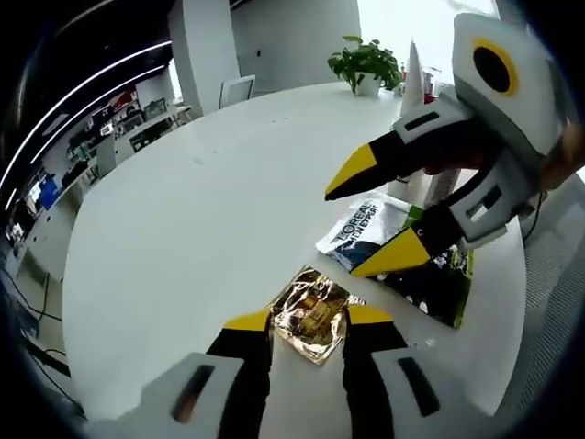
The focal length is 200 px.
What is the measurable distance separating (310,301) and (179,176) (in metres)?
0.345

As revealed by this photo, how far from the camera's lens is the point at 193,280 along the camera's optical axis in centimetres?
17.1

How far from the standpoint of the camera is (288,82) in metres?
2.472

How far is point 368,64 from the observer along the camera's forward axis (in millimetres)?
617

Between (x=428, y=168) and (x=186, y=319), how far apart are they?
0.769 ft

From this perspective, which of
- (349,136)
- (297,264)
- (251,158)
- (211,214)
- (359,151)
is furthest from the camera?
(349,136)

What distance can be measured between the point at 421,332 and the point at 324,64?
2902 millimetres

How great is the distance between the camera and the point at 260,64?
2467mm

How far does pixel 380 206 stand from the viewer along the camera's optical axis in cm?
20.8

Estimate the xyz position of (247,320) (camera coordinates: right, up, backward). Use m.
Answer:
(-0.023, -0.051, -0.087)

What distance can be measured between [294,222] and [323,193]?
60 millimetres

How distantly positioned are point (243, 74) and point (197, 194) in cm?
368.6

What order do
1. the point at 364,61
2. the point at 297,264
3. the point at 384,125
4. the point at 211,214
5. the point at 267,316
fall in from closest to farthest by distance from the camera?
1. the point at 267,316
2. the point at 297,264
3. the point at 211,214
4. the point at 384,125
5. the point at 364,61

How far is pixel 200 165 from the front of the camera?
0.355 m

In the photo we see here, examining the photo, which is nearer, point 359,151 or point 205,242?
point 359,151

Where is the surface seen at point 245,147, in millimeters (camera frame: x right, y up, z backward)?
(-99, 151, -381)

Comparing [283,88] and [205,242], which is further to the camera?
[283,88]

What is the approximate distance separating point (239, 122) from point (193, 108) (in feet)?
8.055

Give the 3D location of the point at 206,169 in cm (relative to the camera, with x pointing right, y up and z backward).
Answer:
(-16.6, 9.5, -33.8)

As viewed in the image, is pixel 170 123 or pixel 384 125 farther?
pixel 170 123

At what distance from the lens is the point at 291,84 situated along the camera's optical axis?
247.4 cm

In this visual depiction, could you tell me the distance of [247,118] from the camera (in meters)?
0.567

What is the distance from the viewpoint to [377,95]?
0.770 metres
